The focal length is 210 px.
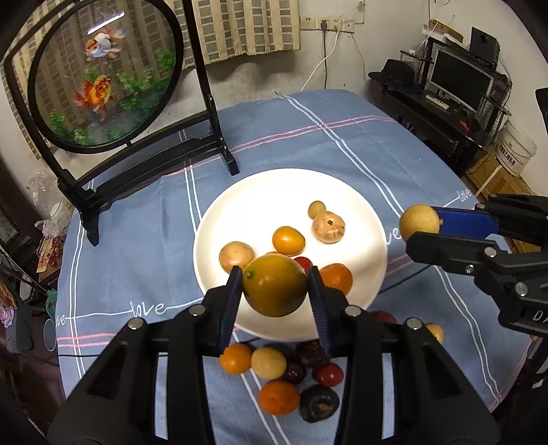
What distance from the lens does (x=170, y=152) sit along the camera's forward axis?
36.6 cm

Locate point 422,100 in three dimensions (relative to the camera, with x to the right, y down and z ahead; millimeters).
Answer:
(742, -582, 736)

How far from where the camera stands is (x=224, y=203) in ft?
1.017

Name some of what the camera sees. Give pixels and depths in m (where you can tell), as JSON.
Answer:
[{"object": "orange-green citrus fruit", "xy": [274, 285], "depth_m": 0.103}, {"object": "round goldfish screen", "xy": [102, 75]}, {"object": "white plate", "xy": [274, 191], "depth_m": 0.332}, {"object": "blue checked tablecloth", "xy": [308, 130], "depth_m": 0.428}, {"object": "monitor", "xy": [459, 80]}]

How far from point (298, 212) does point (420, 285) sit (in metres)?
0.215

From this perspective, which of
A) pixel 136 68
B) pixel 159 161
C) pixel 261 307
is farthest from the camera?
pixel 159 161

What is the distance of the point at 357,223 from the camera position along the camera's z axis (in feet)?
0.954

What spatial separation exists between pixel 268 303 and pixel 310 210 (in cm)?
21.3

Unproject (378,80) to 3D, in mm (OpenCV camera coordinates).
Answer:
(576, -749, 873)

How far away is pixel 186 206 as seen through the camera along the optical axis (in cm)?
34.9

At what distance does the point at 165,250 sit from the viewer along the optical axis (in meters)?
0.297

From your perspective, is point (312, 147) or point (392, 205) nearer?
point (392, 205)

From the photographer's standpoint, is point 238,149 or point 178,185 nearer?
point 178,185

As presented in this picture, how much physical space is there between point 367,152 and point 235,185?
0.266 metres

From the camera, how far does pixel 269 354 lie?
0.182 metres

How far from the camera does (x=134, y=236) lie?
0.316 m

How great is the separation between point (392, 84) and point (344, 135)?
831 mm

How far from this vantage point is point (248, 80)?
87.5 cm
